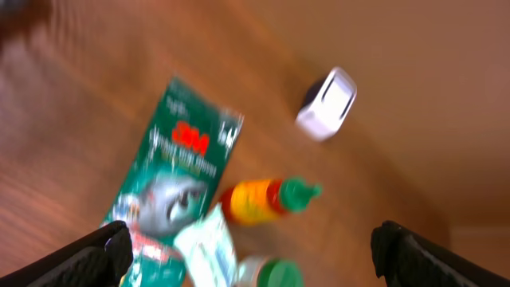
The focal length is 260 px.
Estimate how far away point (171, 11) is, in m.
0.463
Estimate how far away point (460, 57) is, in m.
0.495
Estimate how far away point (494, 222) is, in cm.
81.5
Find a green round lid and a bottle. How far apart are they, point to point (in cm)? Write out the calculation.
Green round lid: at (280, 273), depth ≈ 34.0 cm
Bottle: at (257, 202), depth ≈ 33.1 cm
Gap across the image ≈ 10.2 cm
Depth gap = 34.0 - 33.1 = 0.9 cm
Distance = sqrt(gap across the image^2 + depth gap^2) = sqrt(10.2^2 + 0.9^2) = 10.2 cm
